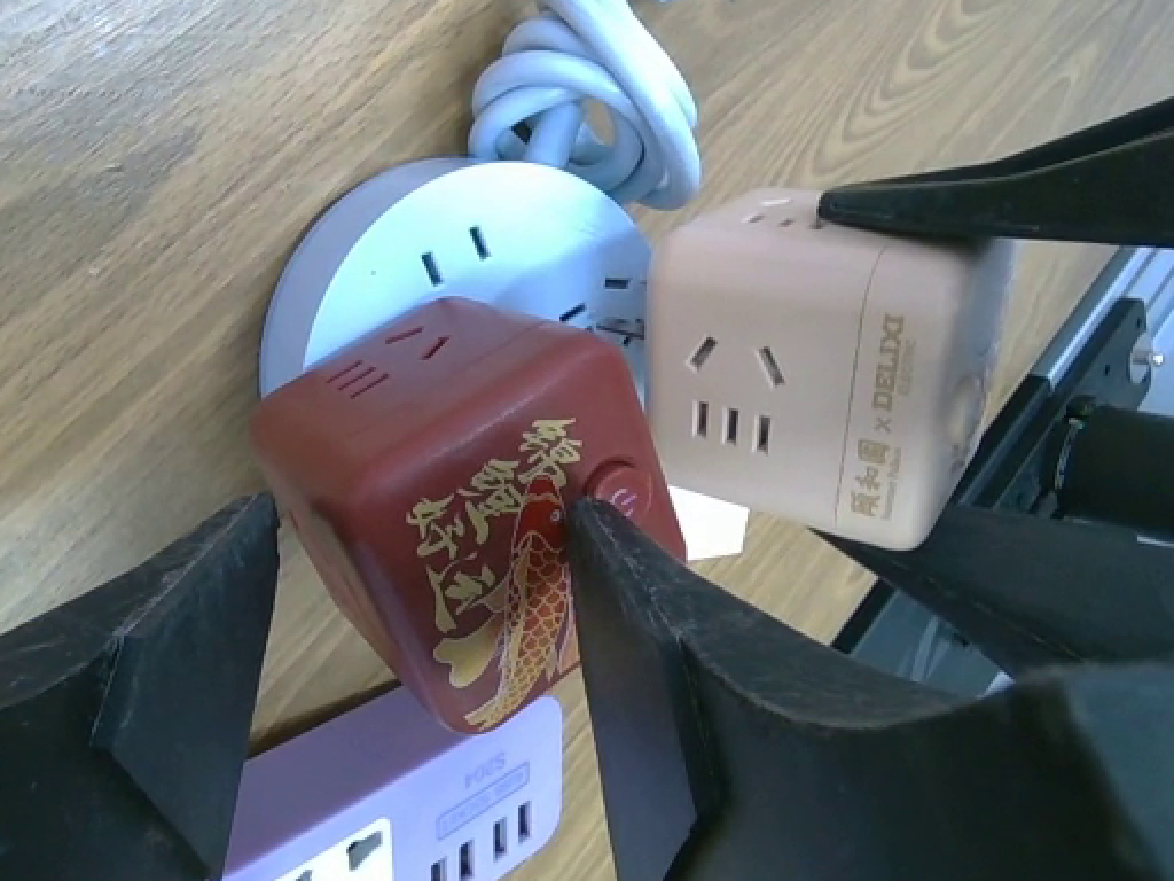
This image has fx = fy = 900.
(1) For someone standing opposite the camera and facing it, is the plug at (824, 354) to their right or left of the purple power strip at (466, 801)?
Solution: left
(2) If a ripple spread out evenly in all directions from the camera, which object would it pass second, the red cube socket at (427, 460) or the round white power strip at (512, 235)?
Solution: the round white power strip
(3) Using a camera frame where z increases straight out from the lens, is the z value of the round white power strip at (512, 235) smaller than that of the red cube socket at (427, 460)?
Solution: no
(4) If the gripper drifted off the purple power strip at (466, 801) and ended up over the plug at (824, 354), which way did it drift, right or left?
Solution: right
